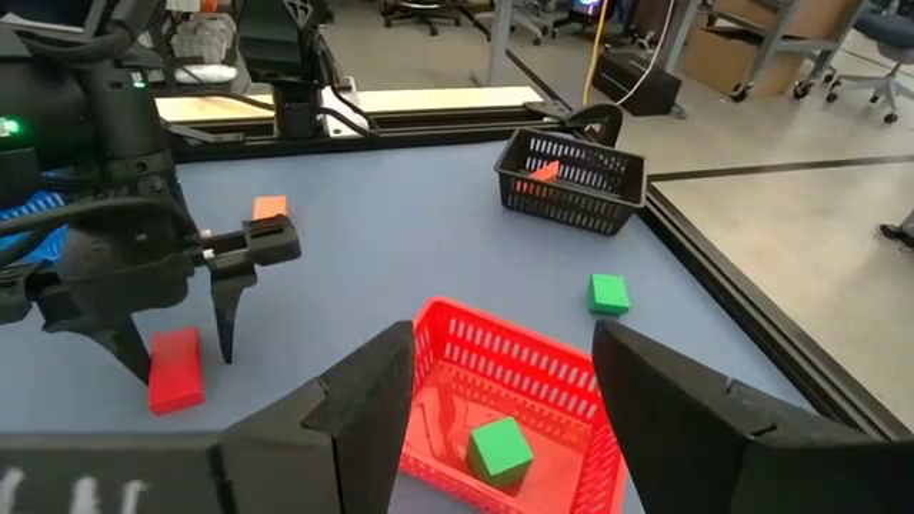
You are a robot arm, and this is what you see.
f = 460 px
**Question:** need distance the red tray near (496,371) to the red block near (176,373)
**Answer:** About 22.1 centimetres, straight-line.

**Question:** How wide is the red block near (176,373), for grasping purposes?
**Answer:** Around 3.2 centimetres across.

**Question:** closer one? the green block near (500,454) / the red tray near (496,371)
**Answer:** It's the green block.

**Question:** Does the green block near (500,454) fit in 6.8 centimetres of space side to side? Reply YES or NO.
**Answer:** YES

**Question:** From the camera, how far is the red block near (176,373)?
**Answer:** It's about 31.2 centimetres away.

